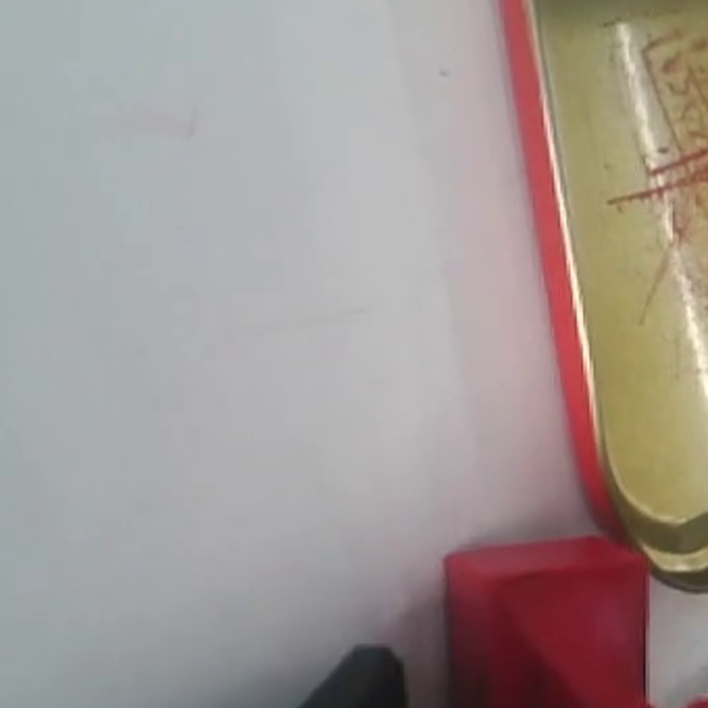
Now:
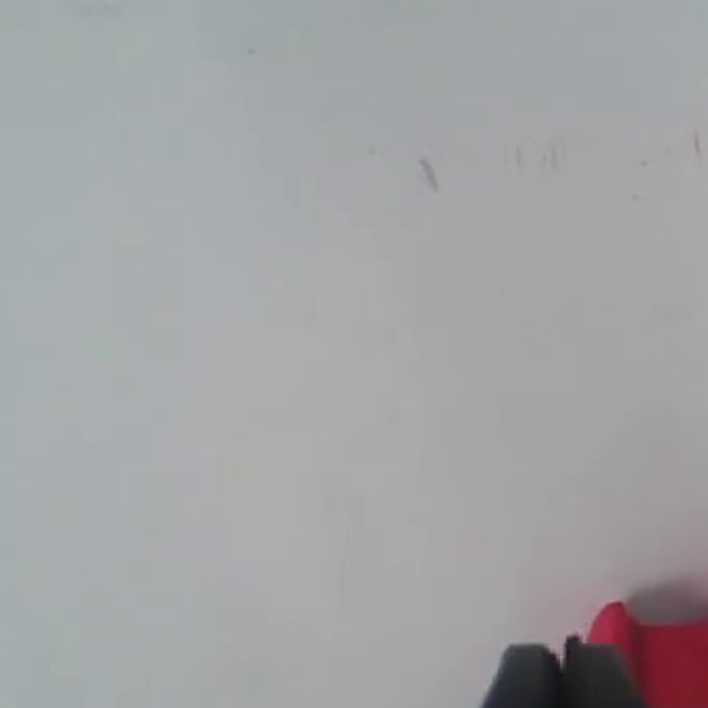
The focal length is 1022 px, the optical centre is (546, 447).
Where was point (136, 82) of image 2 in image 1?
out of view
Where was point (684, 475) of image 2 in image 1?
[216, 440]
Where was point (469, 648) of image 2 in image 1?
out of view
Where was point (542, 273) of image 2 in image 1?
out of view
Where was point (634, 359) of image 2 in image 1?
[81, 218]
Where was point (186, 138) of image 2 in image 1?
out of view
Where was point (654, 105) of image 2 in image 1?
out of view
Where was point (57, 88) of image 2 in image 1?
out of view
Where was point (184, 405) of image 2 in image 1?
out of view
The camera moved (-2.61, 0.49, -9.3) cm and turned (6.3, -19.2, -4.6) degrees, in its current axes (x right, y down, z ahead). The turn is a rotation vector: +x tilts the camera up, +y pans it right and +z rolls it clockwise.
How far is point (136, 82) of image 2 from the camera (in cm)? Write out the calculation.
Match in image 1: out of view, so can't triangulate
Depth by eye ≈ 17.4 cm
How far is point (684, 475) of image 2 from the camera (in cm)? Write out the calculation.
Match in image 1: (216, 440)
Lens distortion: small
Corrected for the turn = (216, 440) rotated by (-6.3, 19.2, 4.6) degrees = (566, 539)
Disparity in x = 566 - 684 = -118 px
Pixels from centre = 566 - 546 = 20 px
Depth = (focal length × move right - pixels from centre × move ahead) / disparity = (1022 × (-2.61) - 20 × (-9.3)) / (-118) = (-2667.42 - (-186)) / (-118) = -2481.42 / (-118) = 21.0 cm
